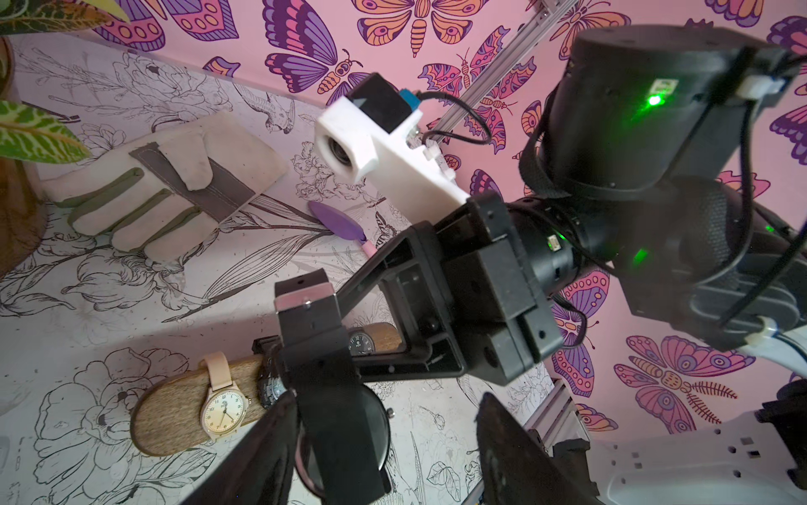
Input: How far does the work glove lie from the point of view of this shot? Report lengths in centimetres. Number only.
Output: 33.6
Input: What lateral offset do the fingertips have to make up to be aligned with the work glove? Report lengths in centimetres. Number only. Use signs: + is right.
Output: -27.5
